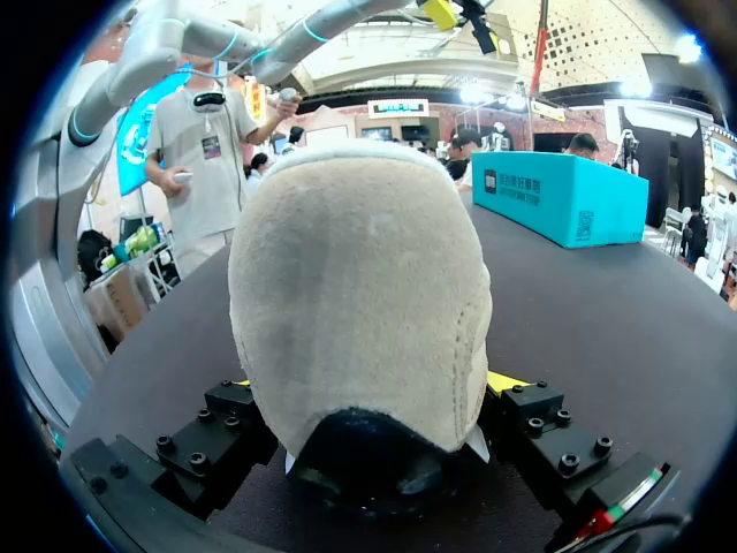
- From where this photo was taken, how far away is the point at 511,252?
A) 28.8 centimeters
B) 10.5 centimeters
C) 6.3 centimeters
D) 17.4 centimeters
- A
- How far away from the viewer does the point at 501,110 sit?
A) 434.7 centimeters
B) 247.2 centimeters
- A
- depth from camera for the point at 228,159
A) 143.0 centimeters
B) 71.7 centimeters
- B
